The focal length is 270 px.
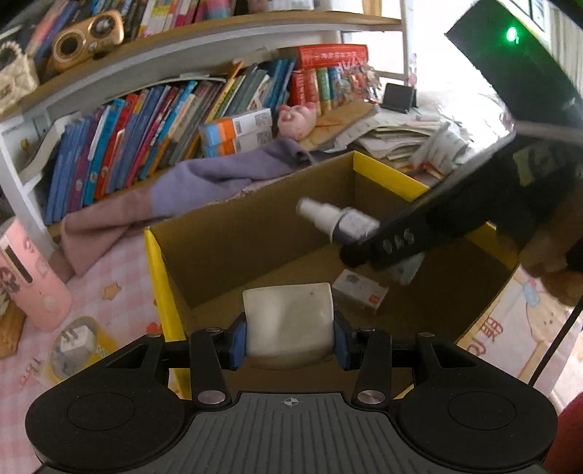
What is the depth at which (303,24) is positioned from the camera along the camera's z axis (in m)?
0.471

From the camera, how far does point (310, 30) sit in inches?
20.39

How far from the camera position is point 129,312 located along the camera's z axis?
0.983 ft

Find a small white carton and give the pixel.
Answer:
[359, 292]

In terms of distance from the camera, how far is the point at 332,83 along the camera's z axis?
570 mm

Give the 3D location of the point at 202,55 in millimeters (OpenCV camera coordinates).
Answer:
(-238, -515, 553)

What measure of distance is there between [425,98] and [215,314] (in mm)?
1017

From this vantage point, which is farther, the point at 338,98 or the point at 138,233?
the point at 338,98

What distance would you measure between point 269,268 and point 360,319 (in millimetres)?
123

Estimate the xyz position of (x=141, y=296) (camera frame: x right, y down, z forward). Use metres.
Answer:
(-0.202, 0.059, 0.320)

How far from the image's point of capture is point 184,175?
43.8cm

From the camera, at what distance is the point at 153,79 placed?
53.6cm

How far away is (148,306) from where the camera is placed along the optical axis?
30.5cm

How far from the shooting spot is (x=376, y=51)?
0.589 meters

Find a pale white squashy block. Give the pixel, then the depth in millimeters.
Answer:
(289, 318), 135 millimeters

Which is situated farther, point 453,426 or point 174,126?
point 174,126

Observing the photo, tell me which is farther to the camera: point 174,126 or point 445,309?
point 174,126

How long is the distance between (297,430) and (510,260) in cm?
19.5

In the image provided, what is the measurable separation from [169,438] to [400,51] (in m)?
0.818
